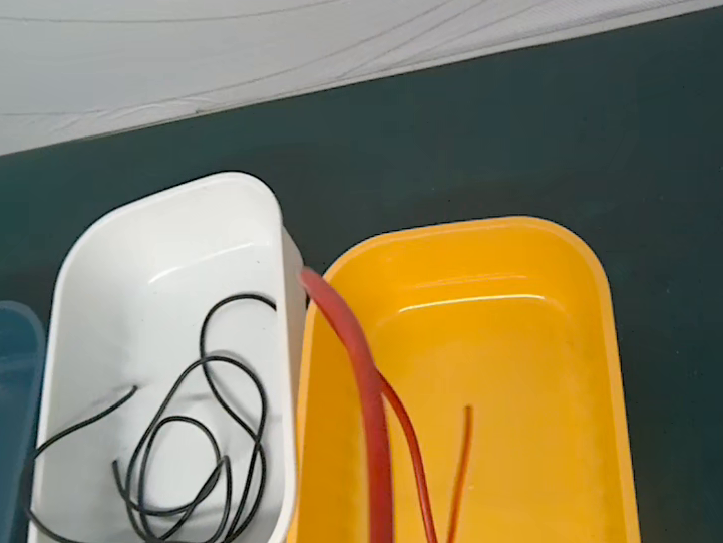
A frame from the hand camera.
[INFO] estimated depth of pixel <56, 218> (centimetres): 58
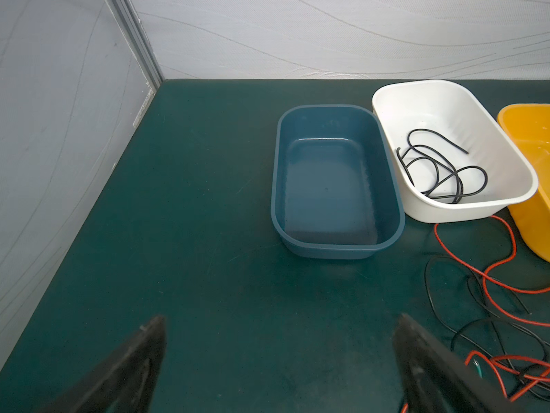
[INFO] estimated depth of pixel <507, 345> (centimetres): 26
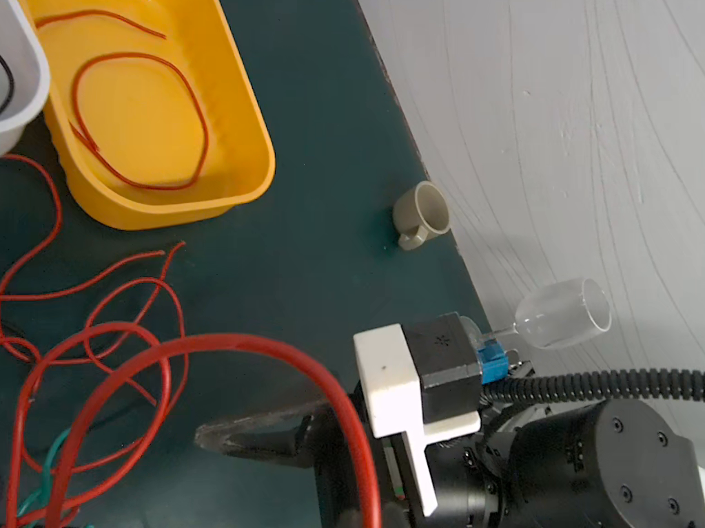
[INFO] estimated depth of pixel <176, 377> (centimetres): 37
